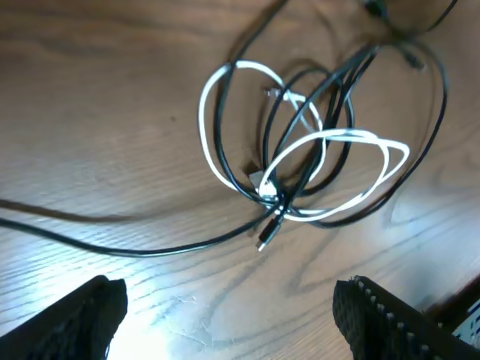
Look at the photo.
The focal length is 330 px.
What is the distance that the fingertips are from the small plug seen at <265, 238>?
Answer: around 182 millimeters
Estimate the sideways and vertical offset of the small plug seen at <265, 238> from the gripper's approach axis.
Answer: 28 millimeters right, 92 millimeters down
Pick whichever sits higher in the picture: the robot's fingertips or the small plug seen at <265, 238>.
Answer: the small plug seen at <265, 238>
